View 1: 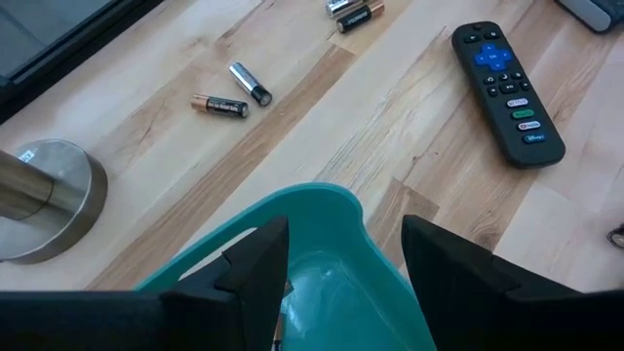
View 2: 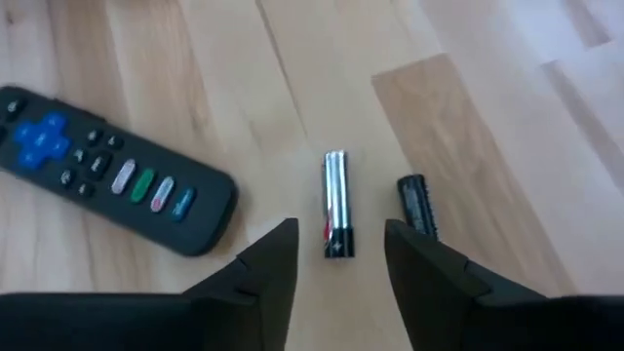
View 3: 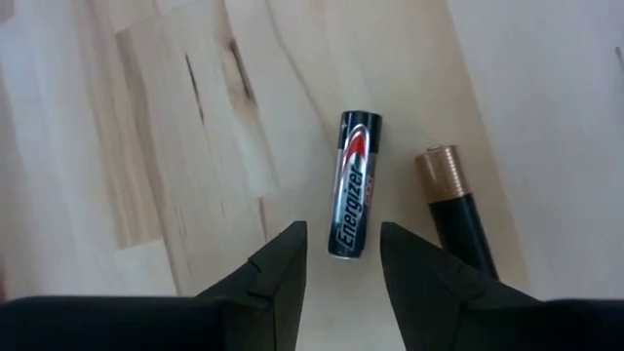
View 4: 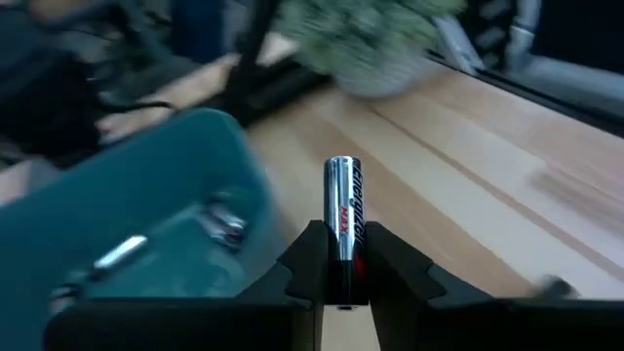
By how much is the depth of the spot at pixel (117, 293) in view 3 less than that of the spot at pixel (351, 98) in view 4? 8.0 inches
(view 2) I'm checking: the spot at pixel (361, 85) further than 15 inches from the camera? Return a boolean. False
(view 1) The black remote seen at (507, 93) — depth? 9.4 inches
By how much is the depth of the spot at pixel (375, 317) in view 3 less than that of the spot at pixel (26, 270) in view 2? 1.4 inches
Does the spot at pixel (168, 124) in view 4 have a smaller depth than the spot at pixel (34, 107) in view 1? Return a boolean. True
